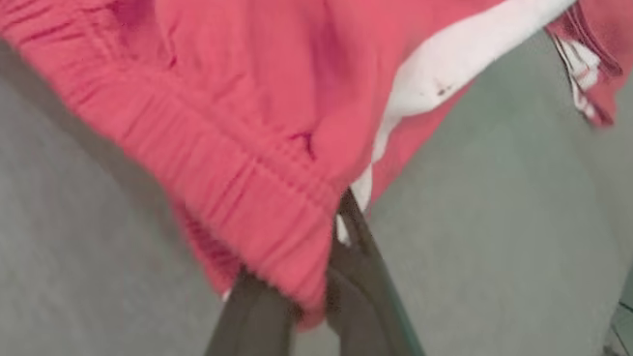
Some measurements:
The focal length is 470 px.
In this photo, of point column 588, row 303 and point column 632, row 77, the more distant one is point column 632, row 77.
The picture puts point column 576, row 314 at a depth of 33.2 cm.
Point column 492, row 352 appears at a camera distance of 26.2 cm.
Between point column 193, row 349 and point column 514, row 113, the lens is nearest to point column 193, row 349.
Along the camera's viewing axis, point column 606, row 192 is 39.8 cm out.
